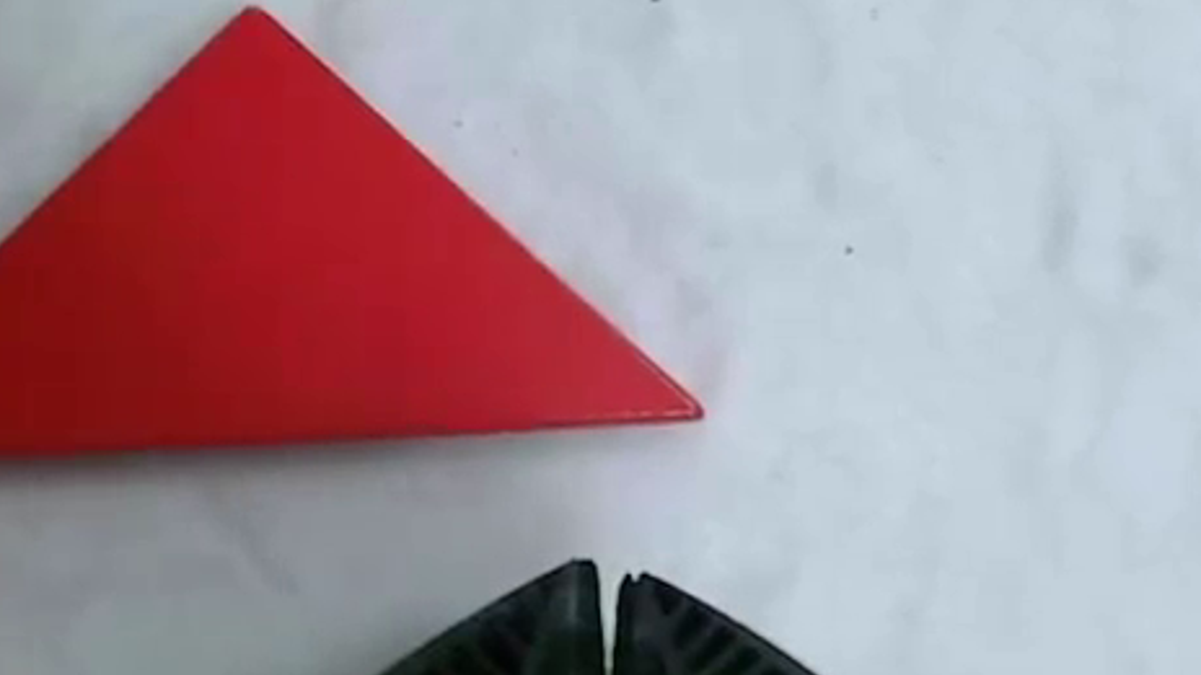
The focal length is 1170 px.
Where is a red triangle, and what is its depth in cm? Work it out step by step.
Location: (265, 275)
Endpoints: (279, 22), (305, 443)
Apparent span = √((305 - 279)² + (443 - 22)²) = 422 px
Real span ≈ 4.6 cm
Distance from the camera = focal length · real span / apparent span = 1170 · 4.6 / 422 = 12.8 cm
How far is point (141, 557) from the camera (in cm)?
13.0
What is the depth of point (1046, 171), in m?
0.15
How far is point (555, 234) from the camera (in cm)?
14.0
